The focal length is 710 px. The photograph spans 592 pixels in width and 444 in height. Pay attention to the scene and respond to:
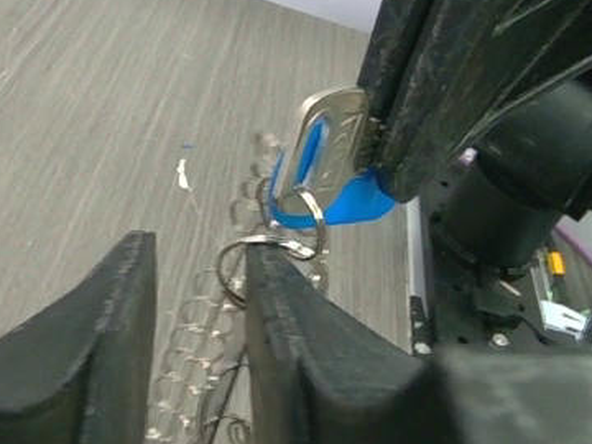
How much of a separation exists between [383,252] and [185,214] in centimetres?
12.8

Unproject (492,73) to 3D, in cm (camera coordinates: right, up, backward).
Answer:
(3.8, 2.9, -14.2)

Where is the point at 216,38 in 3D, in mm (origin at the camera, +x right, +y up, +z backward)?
(-67, 154, -582)

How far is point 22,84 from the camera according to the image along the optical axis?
45.9 cm

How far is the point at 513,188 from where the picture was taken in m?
0.429

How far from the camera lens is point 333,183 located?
0.464 ft

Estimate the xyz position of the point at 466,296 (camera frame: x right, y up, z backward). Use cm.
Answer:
(10.0, -4.4, -44.4)

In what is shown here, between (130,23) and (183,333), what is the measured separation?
303 millimetres

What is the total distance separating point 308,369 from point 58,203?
0.347 m

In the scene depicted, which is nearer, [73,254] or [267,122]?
[73,254]

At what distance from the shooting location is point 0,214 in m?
0.375

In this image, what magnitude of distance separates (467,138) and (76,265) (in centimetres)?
27.0

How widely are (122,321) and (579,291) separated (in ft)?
1.490

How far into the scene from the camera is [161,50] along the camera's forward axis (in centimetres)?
54.4

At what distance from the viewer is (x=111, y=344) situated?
0.089 m

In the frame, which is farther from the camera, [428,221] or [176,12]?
[176,12]

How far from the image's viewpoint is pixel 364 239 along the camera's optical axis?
0.464 m

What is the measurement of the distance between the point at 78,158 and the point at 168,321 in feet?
0.425

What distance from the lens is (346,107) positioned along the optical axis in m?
0.135

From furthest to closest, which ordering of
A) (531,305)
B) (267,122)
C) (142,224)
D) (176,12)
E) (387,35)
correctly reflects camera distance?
(176,12) → (267,122) → (531,305) → (142,224) → (387,35)

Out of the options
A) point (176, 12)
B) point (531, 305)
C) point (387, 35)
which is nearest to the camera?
point (387, 35)

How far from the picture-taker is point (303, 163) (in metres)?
0.134

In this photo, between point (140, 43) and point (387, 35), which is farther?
point (140, 43)
